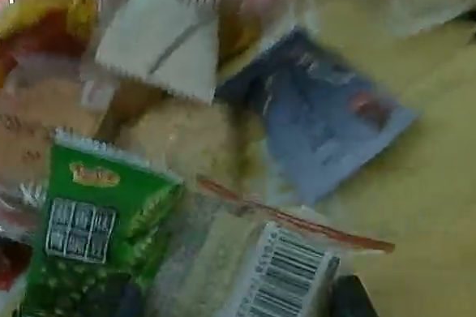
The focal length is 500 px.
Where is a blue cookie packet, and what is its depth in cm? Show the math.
Pixel: (328, 121)
Endpoints: (267, 146), (357, 72)
Size in pixels = √((357 - 267)² + (146 - 72)²) = 117 px
Physical size ≈ 4.2 cm
Distance = focal length × physical size / size in pixels = 500 × 4.2 / 117 = 17.9 cm
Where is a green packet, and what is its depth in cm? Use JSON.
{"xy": [108, 208], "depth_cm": 12.8}
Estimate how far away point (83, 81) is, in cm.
19.9
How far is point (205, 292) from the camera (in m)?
0.106
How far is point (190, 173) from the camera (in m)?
0.184
